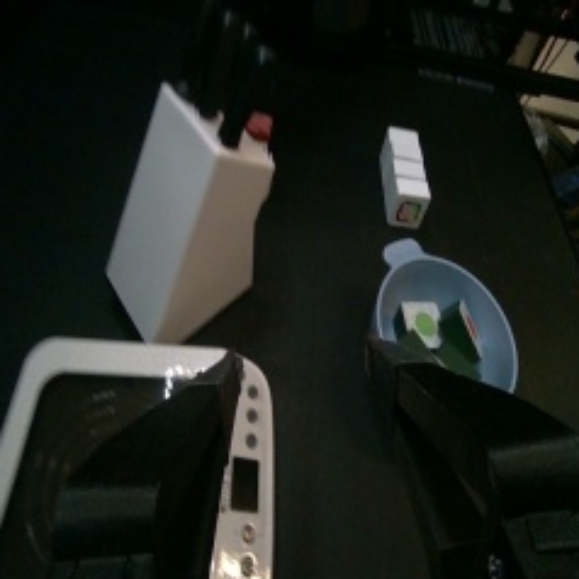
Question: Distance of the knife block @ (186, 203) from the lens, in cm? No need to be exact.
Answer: 27 cm.

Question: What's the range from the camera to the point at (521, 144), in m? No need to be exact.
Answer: 0.54 m.

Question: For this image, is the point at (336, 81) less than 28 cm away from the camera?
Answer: Nope.

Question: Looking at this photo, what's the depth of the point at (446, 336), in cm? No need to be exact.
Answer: 33 cm.

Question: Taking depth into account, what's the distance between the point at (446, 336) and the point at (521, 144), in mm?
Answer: 347 mm.

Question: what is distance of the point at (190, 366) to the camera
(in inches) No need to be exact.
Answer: 12 in.

